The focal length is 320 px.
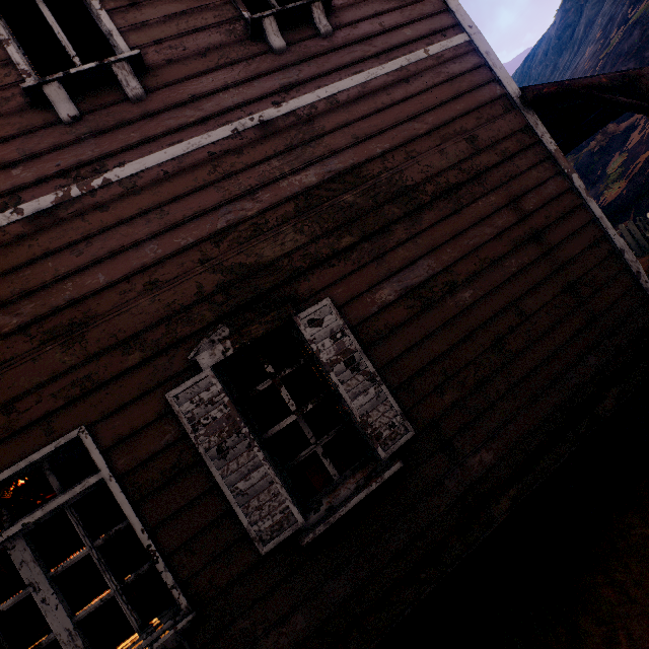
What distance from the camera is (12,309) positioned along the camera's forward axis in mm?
2361

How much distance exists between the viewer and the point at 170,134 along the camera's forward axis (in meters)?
2.84

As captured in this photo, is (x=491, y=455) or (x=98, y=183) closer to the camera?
(x=98, y=183)

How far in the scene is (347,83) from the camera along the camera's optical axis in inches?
129

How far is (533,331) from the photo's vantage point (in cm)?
321

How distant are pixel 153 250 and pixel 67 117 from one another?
1.30 metres

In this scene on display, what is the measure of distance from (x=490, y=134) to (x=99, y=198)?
3881mm

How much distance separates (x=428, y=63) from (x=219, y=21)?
7.18ft

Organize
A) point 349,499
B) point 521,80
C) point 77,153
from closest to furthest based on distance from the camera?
point 349,499
point 77,153
point 521,80

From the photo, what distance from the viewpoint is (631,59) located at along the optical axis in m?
16.0

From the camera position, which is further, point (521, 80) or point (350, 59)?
point (521, 80)

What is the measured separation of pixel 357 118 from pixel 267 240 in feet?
5.31

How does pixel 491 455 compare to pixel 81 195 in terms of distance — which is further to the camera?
pixel 491 455

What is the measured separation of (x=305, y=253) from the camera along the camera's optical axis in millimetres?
2889

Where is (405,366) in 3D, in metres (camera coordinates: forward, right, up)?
(2.88, 0.72, -0.37)

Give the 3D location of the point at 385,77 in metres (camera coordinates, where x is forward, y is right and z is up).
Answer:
(3.40, 0.64, 2.59)

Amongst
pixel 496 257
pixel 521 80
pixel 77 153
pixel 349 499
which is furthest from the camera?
pixel 521 80

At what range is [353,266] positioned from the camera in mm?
2945

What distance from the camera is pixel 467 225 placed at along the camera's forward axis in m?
3.27

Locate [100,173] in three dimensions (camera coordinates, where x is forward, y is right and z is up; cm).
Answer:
(265, -183, 123)

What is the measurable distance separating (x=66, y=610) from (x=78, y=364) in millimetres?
1626

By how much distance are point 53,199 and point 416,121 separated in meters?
3.39

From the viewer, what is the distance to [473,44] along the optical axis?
3732 millimetres
